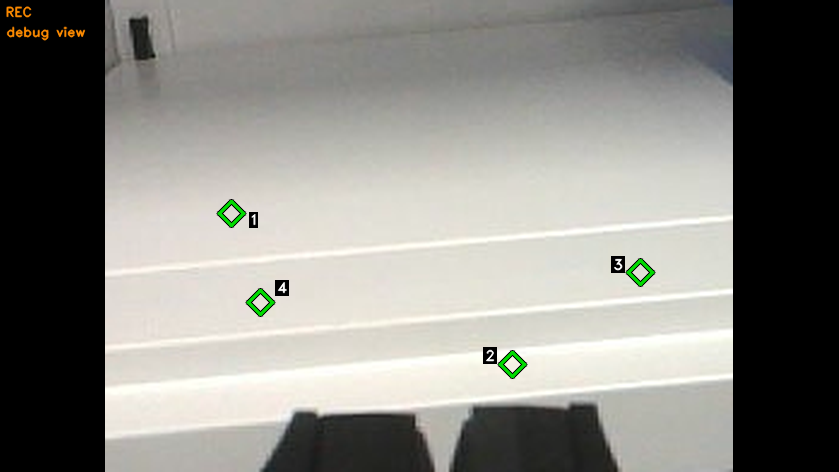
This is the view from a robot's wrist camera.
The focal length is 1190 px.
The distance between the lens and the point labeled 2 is 28 cm.
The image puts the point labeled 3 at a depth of 31 cm.
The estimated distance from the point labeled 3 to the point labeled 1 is 15 cm.
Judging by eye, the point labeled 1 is 40 cm from the camera.
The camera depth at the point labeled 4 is 32 cm.
